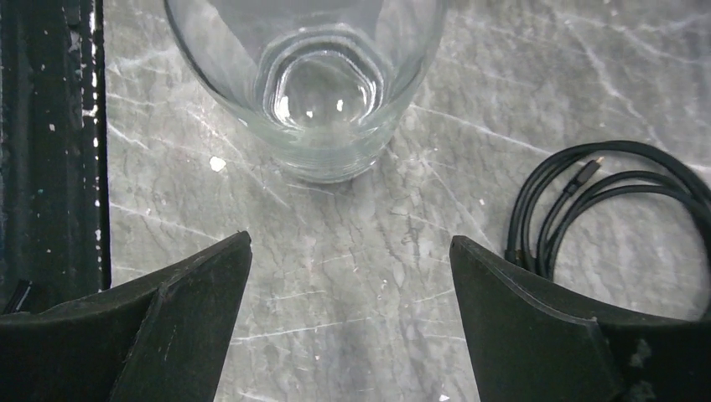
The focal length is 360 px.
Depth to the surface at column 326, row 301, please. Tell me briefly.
Estimated at 24.1 cm.

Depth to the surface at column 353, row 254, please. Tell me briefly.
Estimated at 24.5 cm.

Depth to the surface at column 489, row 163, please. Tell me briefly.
Estimated at 25.4 cm.

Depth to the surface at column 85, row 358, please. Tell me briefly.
Estimated at 6.2 cm.

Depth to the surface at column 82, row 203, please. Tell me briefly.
Estimated at 23.7 cm.

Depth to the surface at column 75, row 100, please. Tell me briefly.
Estimated at 24.1 cm.

